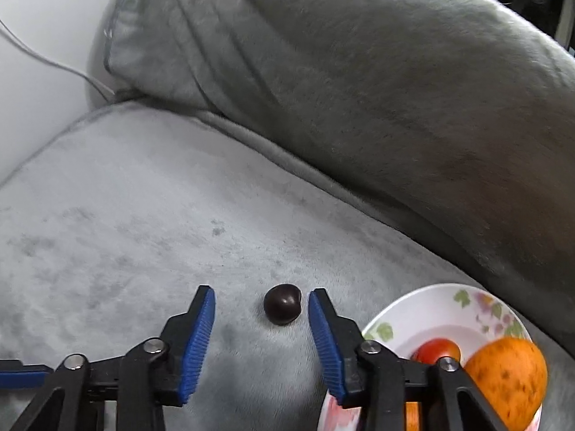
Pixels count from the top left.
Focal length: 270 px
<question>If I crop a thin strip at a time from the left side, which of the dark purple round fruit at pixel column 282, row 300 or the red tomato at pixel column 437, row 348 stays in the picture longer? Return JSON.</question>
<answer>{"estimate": "the red tomato"}</answer>
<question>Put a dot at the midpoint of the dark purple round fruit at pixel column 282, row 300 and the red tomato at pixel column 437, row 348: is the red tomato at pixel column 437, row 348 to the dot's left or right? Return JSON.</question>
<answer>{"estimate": "right"}</answer>
